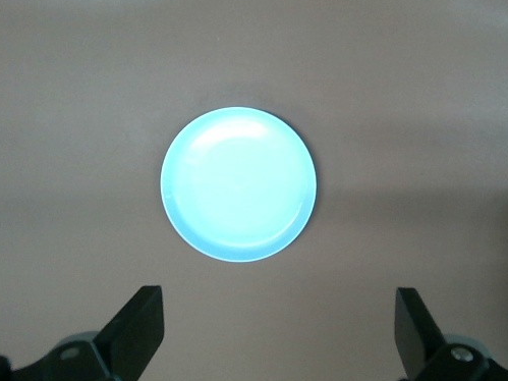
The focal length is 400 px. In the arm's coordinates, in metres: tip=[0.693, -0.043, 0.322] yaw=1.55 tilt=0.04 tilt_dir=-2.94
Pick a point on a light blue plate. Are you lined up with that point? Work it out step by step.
Light blue plate: pixel (237, 178)
Going straight down, the gripper lands at: (298, 199)
Gap right in the image ≈ -0.073 m
Gap up in the image ≈ 0.025 m
Image right, in the arm's axes = (cos(yaw), sin(yaw)) = (cos(1.55), sin(1.55)) = (0.021, 1.000)
Image up, in the arm's axes = (-sin(yaw), cos(yaw)) = (-1.000, 0.021)
Move = gap right · image right + gap up · image up = -0.073 · (0.021, 1.000) + 0.025 · (-1.000, 0.021) = (-0.027, -0.072) m
Goal = tip + move = (0.693, -0.043) + (-0.027, -0.072) = (0.666, -0.115) m
Distance to move = √((-0.027)² + (-0.072)²) = 0.077 m
Lined up (within 0.02 m)? 0.077 ≥ 0.02, so no
